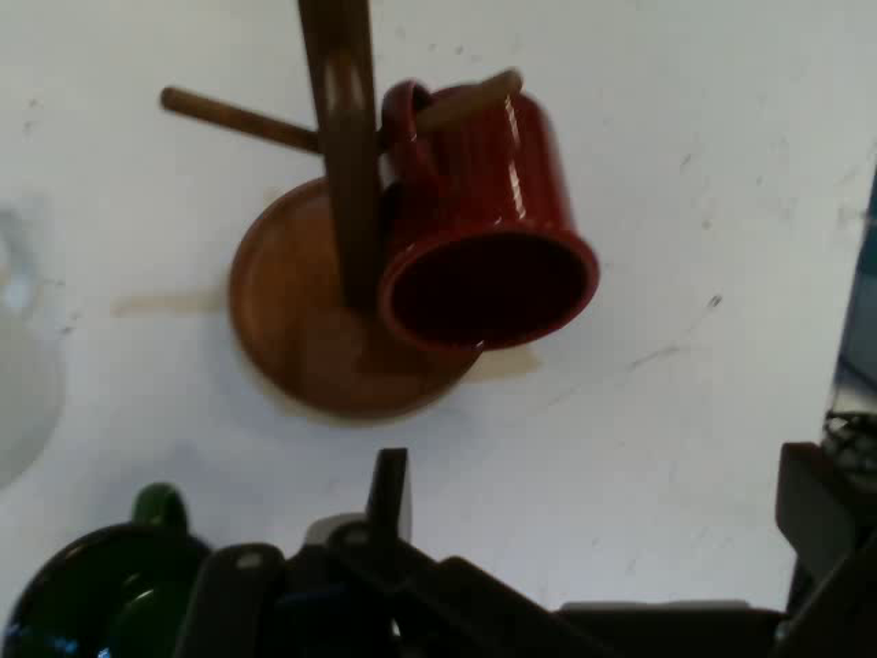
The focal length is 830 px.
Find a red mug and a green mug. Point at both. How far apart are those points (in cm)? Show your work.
Red mug: at (491, 267), depth ~ 41.8 cm
Green mug: at (111, 596), depth ~ 36.7 cm
Gap in the image plane ~ 22.6 cm
Depth gap = 41.8 - 36.7 = 5.1 cm
Straight-line distance = sqrt(gap in the image plane**2 + depth gap**2) = sqrt(22.6**2 + 5.1**2) = 23.2 cm
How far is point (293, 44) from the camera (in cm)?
54.7
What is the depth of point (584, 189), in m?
0.499
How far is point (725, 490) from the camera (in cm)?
42.1
